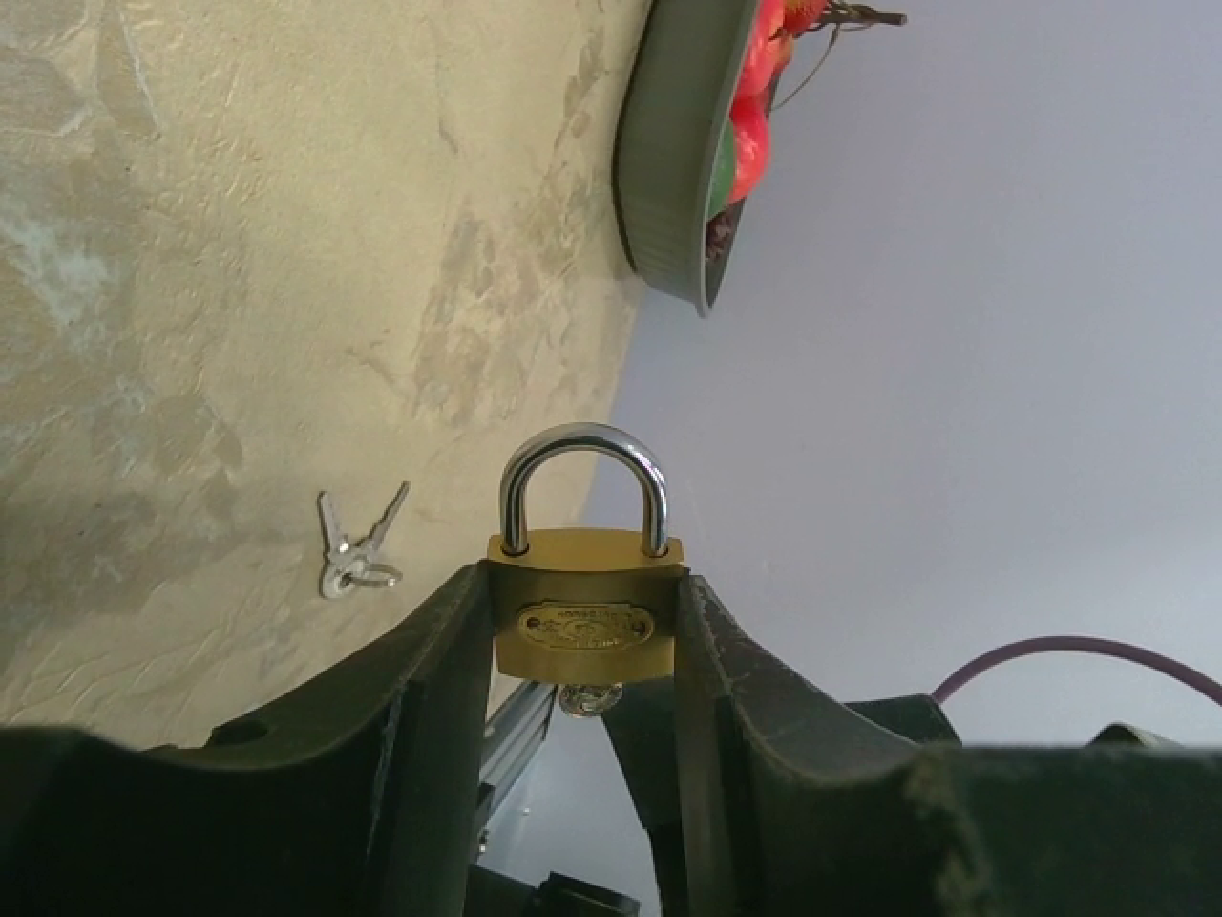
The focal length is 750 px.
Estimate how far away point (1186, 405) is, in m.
0.622
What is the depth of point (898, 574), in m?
0.671
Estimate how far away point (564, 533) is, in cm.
14.3
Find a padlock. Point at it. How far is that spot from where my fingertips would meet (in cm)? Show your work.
Where the fingertips would meet: at (582, 587), depth ≈ 14.8 cm
Padlock: at (583, 597), depth ≈ 13.9 cm
Forward = object depth - fingertip depth = 13.9 - 14.8 = -0.9 cm
Right of the fingertips ≈ 0.1 cm
Down from the fingertips ≈ 0.0 cm
Distance = √(forward² + right² + down²) = √((-0.9)² + 0.1² + 0.0²) = 0.9 cm
